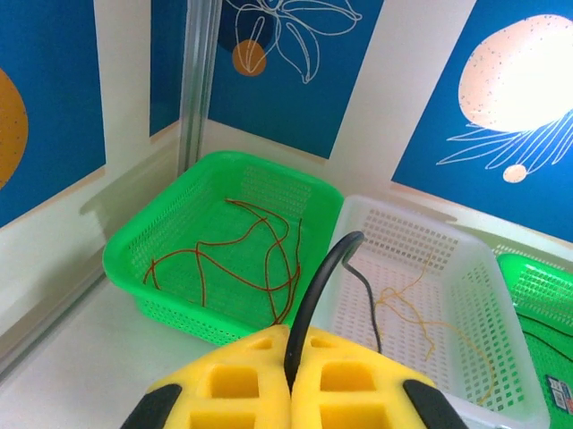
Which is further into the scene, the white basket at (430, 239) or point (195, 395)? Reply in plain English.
The white basket at (430, 239), by depth.
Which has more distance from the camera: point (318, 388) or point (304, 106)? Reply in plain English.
The farther one is point (304, 106).
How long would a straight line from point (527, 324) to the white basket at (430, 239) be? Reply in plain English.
~22.5 cm
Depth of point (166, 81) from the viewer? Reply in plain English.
Roughly 56.7 cm.
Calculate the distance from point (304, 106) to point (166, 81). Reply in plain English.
It's about 23.8 cm.
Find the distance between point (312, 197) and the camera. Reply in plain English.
Its depth is about 66.8 cm.
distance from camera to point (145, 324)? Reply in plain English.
44.8 cm or so.
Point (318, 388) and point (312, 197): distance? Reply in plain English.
Somewhere around 60.9 cm.
